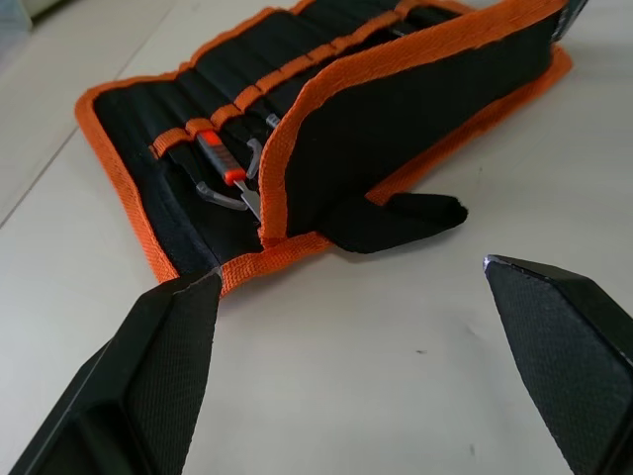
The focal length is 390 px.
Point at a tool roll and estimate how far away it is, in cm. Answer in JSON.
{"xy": [319, 108], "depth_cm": 12.1}
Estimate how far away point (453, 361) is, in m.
0.117
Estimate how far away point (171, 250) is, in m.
0.152
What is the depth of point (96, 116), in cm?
19.3
